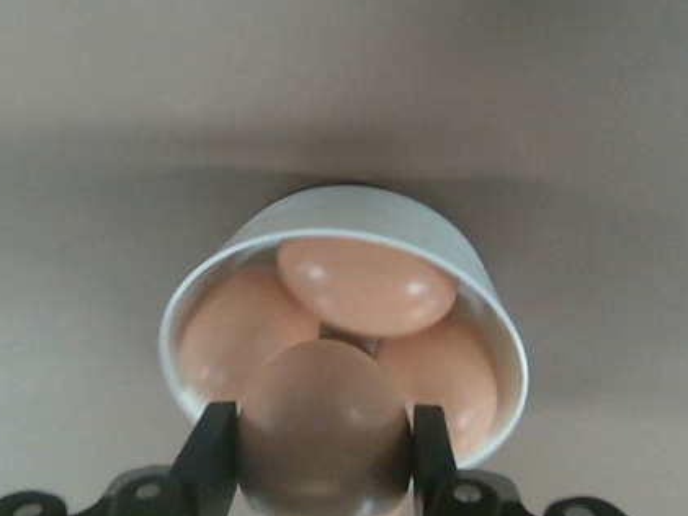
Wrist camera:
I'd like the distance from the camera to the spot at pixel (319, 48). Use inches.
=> 7.3 in
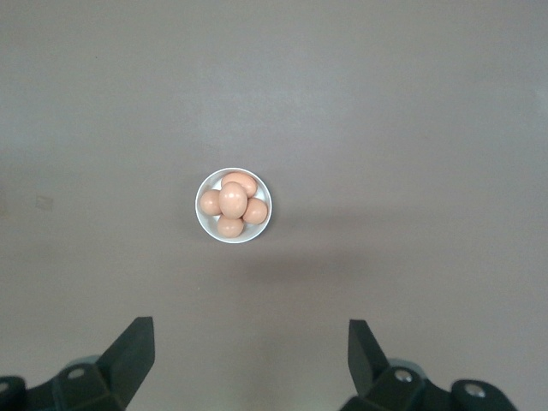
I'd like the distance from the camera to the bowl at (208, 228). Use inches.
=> 20.9 in
